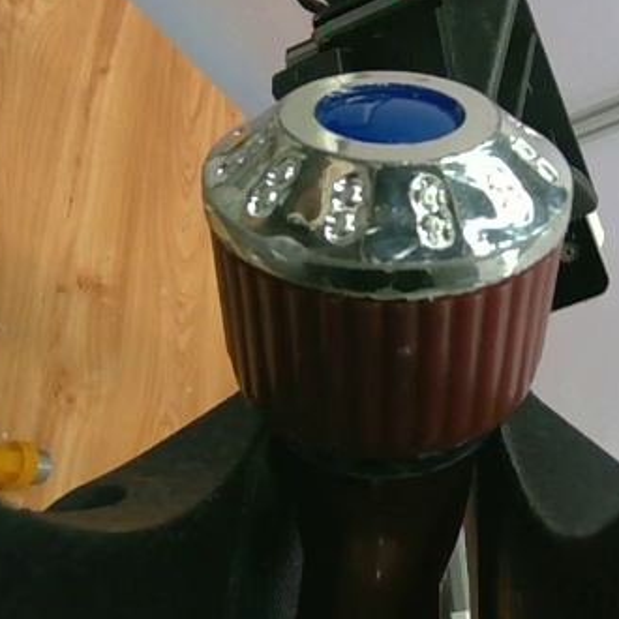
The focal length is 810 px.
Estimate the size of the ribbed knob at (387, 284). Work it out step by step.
True size ≈ 4.1 cm
Edges: (387, 74), (387, 458)
Size in the image = 458 - 74 = 384 px
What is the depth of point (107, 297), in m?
0.599
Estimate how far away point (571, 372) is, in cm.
87.8
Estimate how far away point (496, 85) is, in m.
0.198
